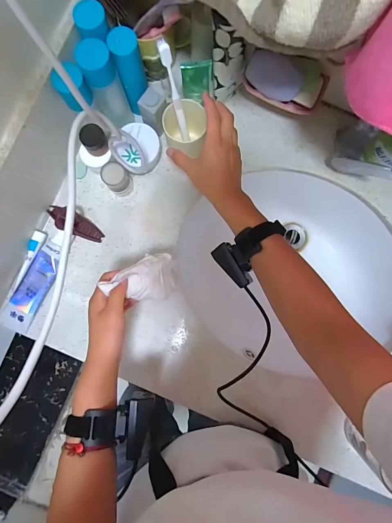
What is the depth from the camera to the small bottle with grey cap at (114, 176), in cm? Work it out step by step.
Opposite edges: (103, 165), (130, 192)
True size parallel to the image plane ≈ 6.3 cm
Apparent size = √((130 - 103)² + (192 - 165)²) = 38 px
Focal length ≈ 310 px
Depth = focal length · true size / apparent size = 310 · 6.3 / 38 = 51.4 cm
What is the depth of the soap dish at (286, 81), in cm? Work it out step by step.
Opposite edges: (246, 65), (323, 94)
True size parallel to the image plane ≈ 12.4 cm
Apparent size = √((323 - 246)² + (94 - 65)²) = 82 px
Depth = focal length · true size / apparent size = 310 · 12.4 / 82 = 46.9 cm
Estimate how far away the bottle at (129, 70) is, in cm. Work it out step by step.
Opposite edges: (109, 31), (139, 113)
True size parallel to the image plane ≈ 13.1 cm
Apparent size = √((139 - 109)² + (113 - 31)²) = 87 px
Depth = focal length · true size / apparent size = 310 · 13.1 / 87 = 46.7 cm
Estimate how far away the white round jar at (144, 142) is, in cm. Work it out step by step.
Opposite edges: (136, 122), (136, 174)
True size parallel to the image plane ≈ 8.8 cm
Apparent size = 174 - 122 = 52 px
Depth = focal length · true size / apparent size = 310 · 8.8 / 52 = 52.5 cm
